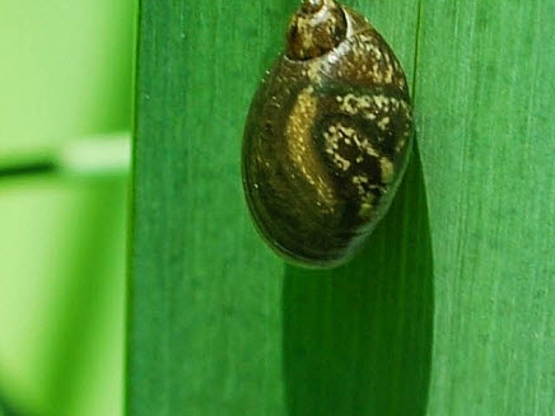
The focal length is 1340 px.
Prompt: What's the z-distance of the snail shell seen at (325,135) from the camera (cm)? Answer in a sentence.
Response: The depth at the snail shell seen at (325,135) is 5.7 cm.

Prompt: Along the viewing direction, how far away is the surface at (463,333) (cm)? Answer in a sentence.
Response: The distance between the lens and the surface at (463,333) is 5.0 cm.

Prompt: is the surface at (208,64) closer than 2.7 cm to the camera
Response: No.

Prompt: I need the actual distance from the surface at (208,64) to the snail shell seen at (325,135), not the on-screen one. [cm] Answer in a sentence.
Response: The direct distance between the surface at (208,64) and the snail shell seen at (325,135) works out to 0.7 cm.

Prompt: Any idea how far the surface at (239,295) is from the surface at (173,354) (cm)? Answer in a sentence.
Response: From the surface at (239,295) to the surface at (173,354) it is 0.4 cm.

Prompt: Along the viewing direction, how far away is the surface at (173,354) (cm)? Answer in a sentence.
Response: From the lens, the surface at (173,354) is about 5.3 cm away.

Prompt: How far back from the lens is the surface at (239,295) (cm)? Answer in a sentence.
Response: The picture puts the surface at (239,295) at a depth of 5.4 cm.

